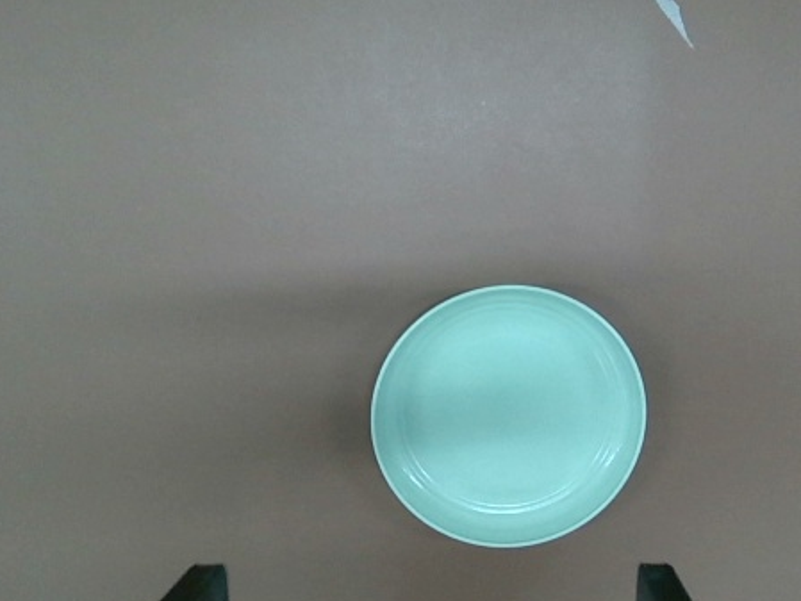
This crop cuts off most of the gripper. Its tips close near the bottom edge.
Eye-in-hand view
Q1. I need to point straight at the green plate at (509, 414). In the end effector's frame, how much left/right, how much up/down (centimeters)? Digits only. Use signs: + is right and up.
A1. (3.3, -4.1)

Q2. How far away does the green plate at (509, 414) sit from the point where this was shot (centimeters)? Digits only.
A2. 51.9

